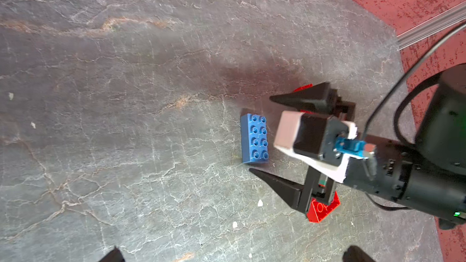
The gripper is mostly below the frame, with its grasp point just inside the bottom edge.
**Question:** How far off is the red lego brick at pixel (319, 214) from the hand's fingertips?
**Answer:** Approximately 29.4 cm.

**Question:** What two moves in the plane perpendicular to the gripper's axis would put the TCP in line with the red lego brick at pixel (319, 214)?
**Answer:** 13.3 cm to the right; 17.7 cm down.

